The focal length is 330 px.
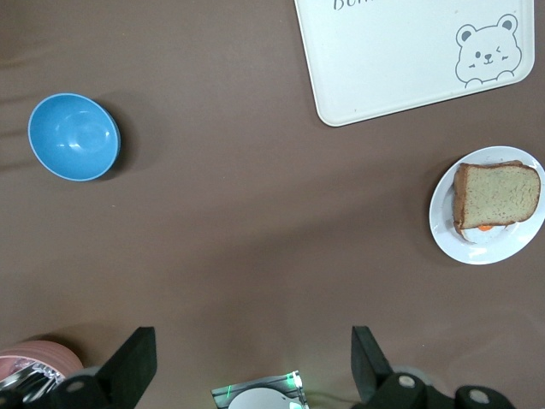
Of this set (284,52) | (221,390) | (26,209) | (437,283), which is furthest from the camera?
(221,390)

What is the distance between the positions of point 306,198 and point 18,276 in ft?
1.857

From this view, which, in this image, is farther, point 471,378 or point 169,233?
point 471,378

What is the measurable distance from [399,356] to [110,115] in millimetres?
736

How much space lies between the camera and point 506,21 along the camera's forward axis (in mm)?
540

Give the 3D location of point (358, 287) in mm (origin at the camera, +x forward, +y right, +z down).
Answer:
(654, 172, 164)

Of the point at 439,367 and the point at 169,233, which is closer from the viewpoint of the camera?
the point at 169,233

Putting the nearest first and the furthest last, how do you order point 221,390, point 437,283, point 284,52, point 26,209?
point 284,52 → point 26,209 → point 437,283 → point 221,390

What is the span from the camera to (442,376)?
71.5cm

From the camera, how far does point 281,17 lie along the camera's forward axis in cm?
53.2

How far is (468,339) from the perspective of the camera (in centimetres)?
69.4

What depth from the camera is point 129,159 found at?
58.0 cm

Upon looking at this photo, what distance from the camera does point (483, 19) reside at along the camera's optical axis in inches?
21.20

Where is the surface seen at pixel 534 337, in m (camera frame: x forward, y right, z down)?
(0.698, 0.563, 0.286)

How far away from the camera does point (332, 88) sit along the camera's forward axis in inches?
22.05

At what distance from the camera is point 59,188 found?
1.932ft

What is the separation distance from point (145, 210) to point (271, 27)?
0.381 meters

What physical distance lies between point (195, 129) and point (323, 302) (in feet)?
1.347

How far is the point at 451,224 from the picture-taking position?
2.027 ft

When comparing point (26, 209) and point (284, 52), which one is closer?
point (284, 52)

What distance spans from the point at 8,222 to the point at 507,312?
0.996 metres

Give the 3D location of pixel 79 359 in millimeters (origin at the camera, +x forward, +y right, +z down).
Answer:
(675, -397, 319)

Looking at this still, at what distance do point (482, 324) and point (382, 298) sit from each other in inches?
9.21
